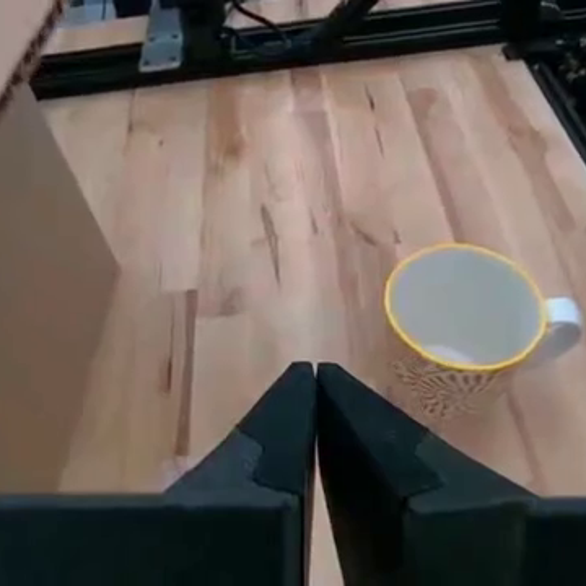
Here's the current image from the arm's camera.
To grasp the mug near (477, 324), the gripper must open about 9 centimeters.
Between the mug near (477, 324) and the white handle near (564, 334), the distance is 5 centimeters.
The image puts the white handle near (564, 334) at a depth of 30 centimeters.
From the lens, the mug near (477, 324) is about 29 centimeters away.
